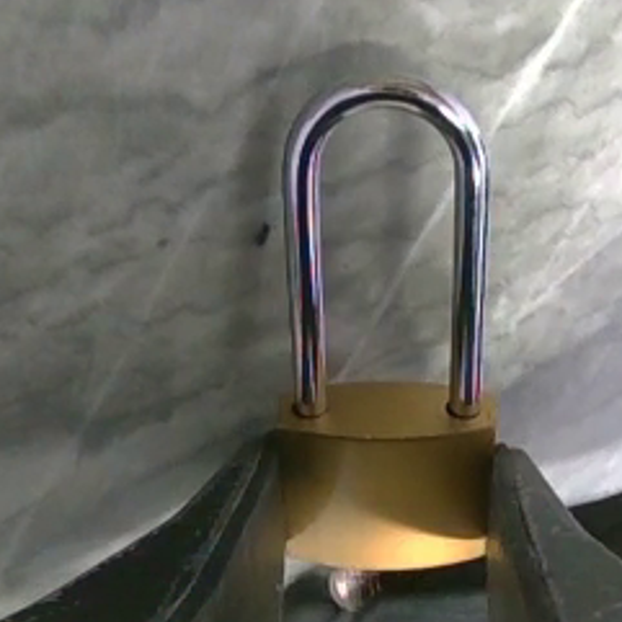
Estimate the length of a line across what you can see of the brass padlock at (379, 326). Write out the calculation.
Actual size ≈ 2.5 cm
Opposite edges: (292, 326), (481, 326)
Size in pixels = 481 - 292 = 189 px
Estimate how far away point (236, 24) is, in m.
0.11
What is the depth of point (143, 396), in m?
0.13
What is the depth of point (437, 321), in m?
0.16
